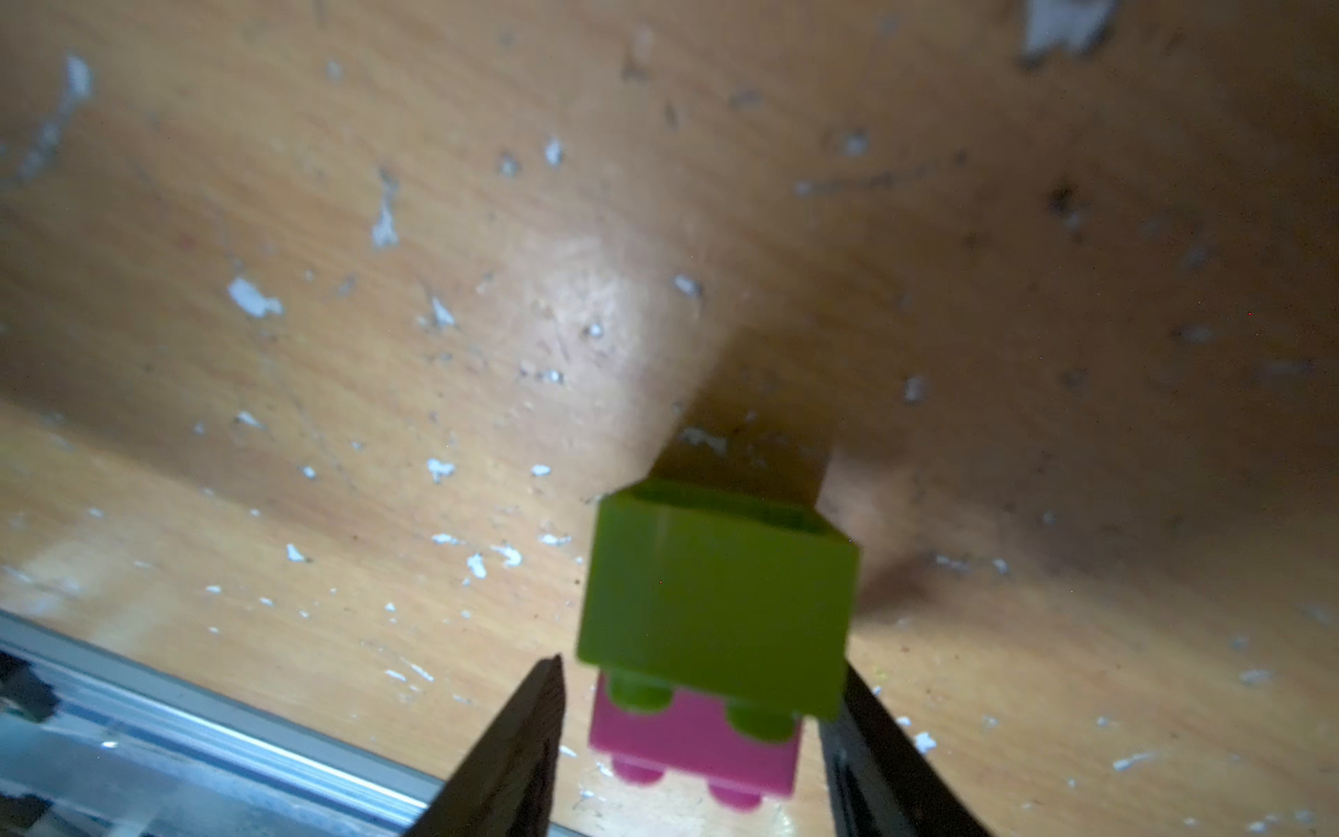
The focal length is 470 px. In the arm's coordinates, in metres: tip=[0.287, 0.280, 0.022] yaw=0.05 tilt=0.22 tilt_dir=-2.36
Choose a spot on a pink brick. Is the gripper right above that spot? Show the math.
Pink brick: pixel (695, 748)
Where the gripper would land: (678, 682)
Error right in the picture ≈ 0.006 m
Error up in the picture ≈ 0.017 m, ignoring height (the point only appears below the landing spot because of the viewpoint)
Picture right, in the arm's axes = (cos(yaw), sin(yaw)) = (cos(0.05), sin(0.05)) = (0.999, 0.050)
Picture up, in the arm's axes = (-sin(yaw), cos(yaw)) = (-0.050, 0.999)
Move = error right × picture right + error up × picture up = 0.006 × (0.999, 0.050) + 0.017 × (-0.050, 0.999) = (0.005, 0.017) m
Goal = tip + move = (0.287, 0.280) + (0.005, 0.017) = (0.292, 0.297) m
Length of the move = √(0.005² + 0.017²) = 0.018 m
Lined up (within 0.02 m)? 0.018 < 0.02, so yes
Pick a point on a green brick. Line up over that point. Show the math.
Green brick: pixel (713, 601)
Where the gripper would land: (678, 682)
Error right in the picture ≈ 0.006 m
Error up in the picture ≈ 0.040 m
Picture right, in the arm's axes = (cos(yaw), sin(yaw)) = (cos(0.05), sin(0.05)) = (0.999, 0.050)
Picture up, in the arm's axes = (-sin(yaw), cos(yaw)) = (-0.050, 0.999)
Move = error right × picture right + error up × picture up = 0.006 × (0.999, 0.050) + 0.040 × (-0.050, 0.999) = (0.004, 0.040) m
Goal = tip + move = (0.287, 0.280) + (0.004, 0.040) = (0.291, 0.320) m
Length of the move = √(0.004² + 0.040²) = 0.040 m
Lined up to begin with (within 0.02 m)? 0.040 ≥ 0.02, so no
